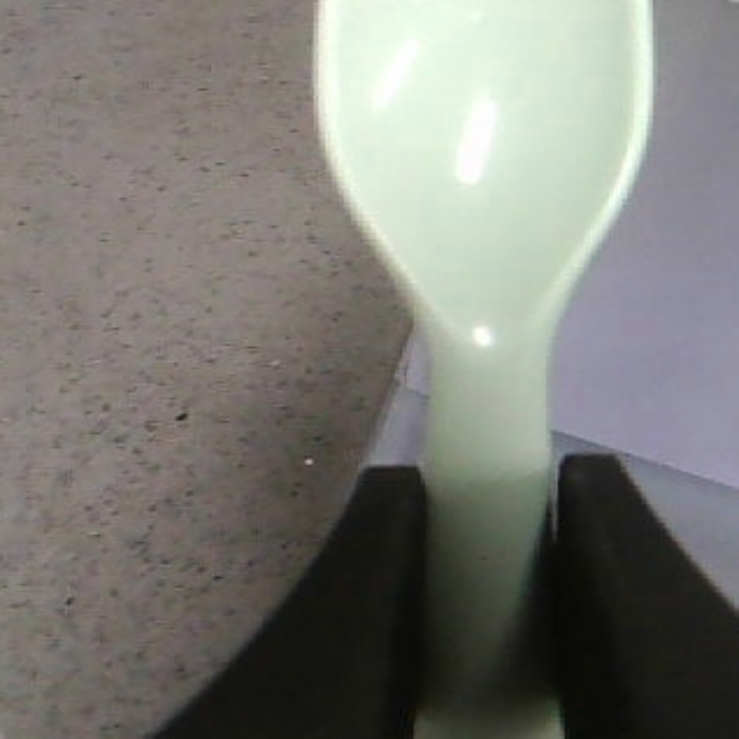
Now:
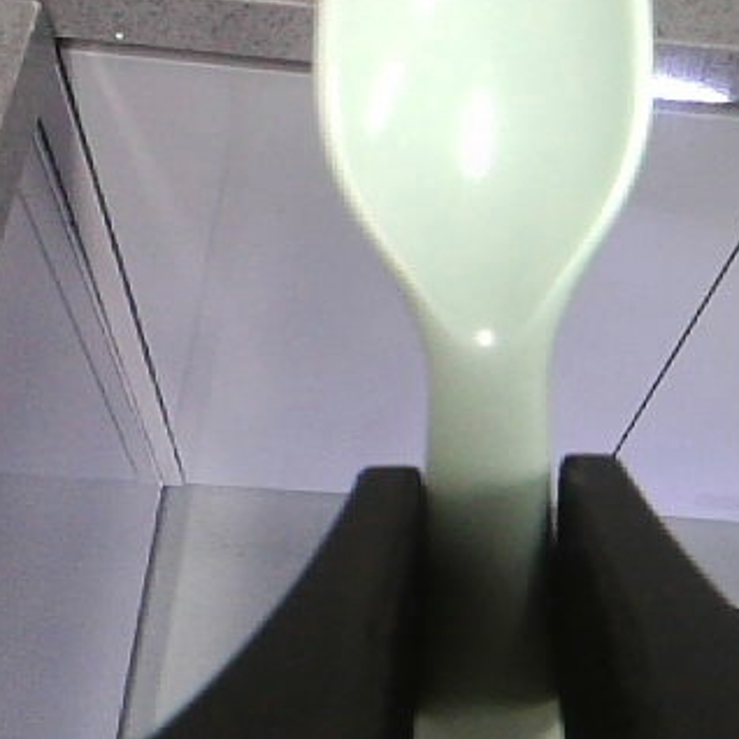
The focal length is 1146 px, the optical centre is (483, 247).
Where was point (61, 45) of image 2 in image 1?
out of view
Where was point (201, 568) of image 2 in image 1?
hidden
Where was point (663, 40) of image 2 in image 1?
out of view
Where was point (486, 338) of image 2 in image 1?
moved
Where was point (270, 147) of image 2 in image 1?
[686, 71]
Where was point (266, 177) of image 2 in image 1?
[667, 100]
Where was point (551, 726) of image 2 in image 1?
moved
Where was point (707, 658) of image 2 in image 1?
on the gripper
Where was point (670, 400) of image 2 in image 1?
out of view
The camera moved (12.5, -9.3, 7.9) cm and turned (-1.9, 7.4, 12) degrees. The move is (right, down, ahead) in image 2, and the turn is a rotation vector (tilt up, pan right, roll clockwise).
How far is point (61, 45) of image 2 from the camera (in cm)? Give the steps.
In image 1: out of view, so can't triangulate
Estimated depth ≈ 56.7 cm
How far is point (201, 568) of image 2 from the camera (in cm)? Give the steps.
In image 1: hidden, so can't triangulate
Estimated depth ≈ 118.2 cm
